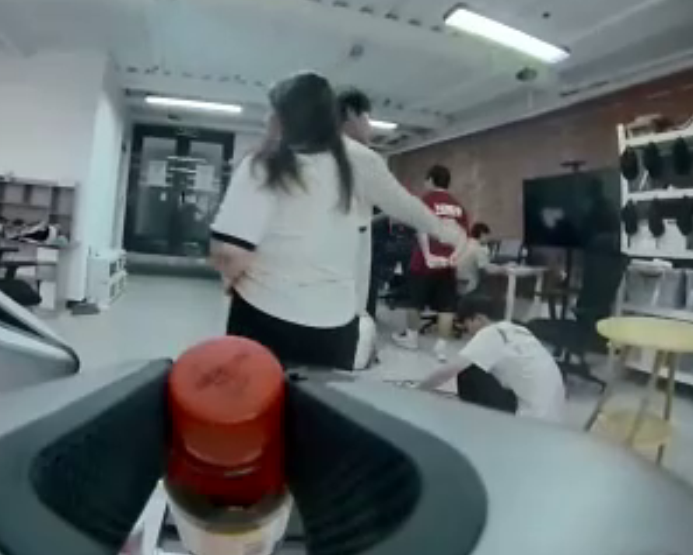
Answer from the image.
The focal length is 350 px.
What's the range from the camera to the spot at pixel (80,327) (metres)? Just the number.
2.61

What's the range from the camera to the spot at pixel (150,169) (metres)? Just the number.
4.30

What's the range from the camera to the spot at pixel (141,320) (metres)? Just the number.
3.18

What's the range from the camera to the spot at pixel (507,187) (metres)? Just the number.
4.65

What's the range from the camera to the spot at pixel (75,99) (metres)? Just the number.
2.60

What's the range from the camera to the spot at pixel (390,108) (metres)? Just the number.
4.85

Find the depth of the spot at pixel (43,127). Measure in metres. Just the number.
2.49

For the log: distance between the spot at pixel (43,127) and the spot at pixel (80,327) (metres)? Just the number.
2.20

